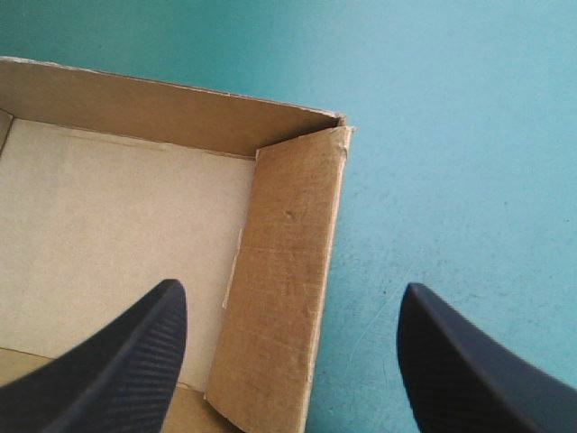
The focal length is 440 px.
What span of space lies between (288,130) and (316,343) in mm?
132

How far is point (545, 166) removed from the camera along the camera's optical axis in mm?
351

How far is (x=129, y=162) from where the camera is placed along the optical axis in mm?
363

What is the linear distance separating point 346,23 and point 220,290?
0.807 feet

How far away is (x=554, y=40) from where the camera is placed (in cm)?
37.2

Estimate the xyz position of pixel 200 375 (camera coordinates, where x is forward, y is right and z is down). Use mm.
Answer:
(330, -64, 133)

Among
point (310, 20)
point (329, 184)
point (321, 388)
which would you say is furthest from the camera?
point (310, 20)

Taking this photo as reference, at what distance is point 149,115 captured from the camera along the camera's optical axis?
30.4 cm

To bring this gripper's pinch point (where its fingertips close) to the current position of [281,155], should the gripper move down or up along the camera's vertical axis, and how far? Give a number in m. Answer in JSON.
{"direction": "up", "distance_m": 0.059}

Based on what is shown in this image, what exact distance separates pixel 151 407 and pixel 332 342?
25.2cm

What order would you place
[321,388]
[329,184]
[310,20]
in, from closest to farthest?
[329,184] < [321,388] < [310,20]

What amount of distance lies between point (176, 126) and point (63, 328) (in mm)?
176

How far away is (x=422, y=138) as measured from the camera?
0.360 meters

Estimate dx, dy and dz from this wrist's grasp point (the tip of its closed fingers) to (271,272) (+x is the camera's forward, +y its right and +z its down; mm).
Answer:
(158, -11, 17)

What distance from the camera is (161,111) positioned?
29.3cm

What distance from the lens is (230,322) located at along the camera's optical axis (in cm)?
31.6

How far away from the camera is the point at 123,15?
395 mm

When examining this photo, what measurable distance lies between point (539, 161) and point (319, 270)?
0.224 m

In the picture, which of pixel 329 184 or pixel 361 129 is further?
pixel 361 129

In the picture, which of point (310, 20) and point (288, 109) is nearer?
point (288, 109)

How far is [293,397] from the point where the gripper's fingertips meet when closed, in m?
0.129

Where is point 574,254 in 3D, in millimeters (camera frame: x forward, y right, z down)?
(337, 215, 45)

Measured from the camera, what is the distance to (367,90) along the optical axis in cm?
37.1

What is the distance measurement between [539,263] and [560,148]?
9.3cm

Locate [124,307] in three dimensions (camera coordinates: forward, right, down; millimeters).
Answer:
(342, -124, 85)

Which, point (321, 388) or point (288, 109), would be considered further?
point (321, 388)

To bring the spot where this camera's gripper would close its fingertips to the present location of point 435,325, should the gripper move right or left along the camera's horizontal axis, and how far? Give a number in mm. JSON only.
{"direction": "right", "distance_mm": 30}
